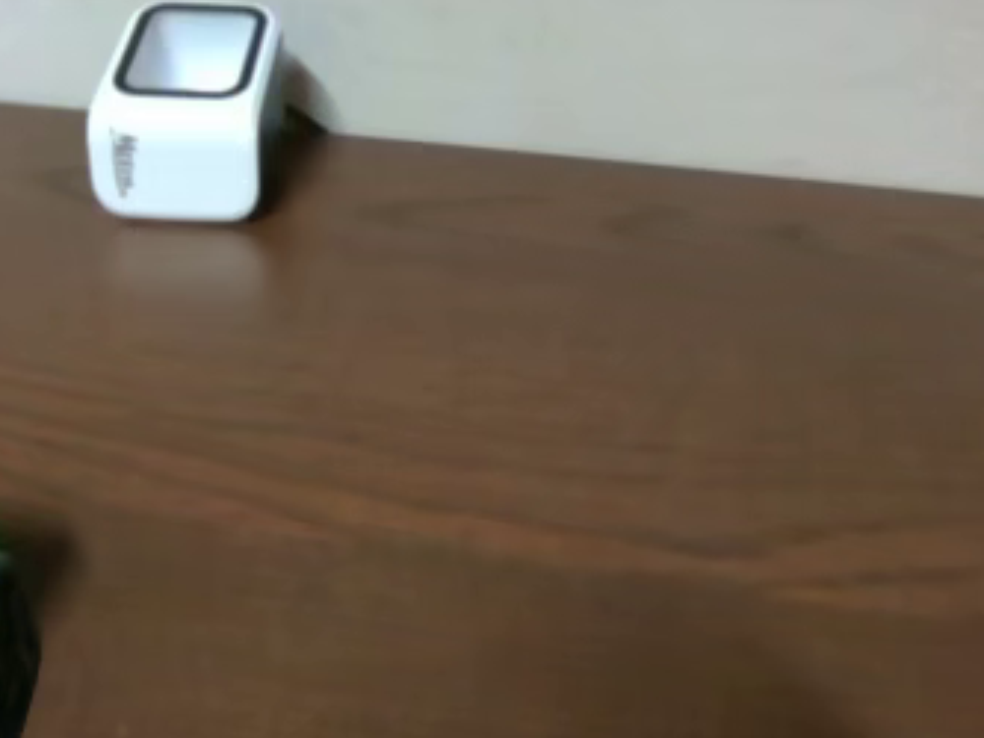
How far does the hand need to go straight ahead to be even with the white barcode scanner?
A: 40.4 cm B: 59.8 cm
A
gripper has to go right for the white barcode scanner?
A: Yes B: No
B
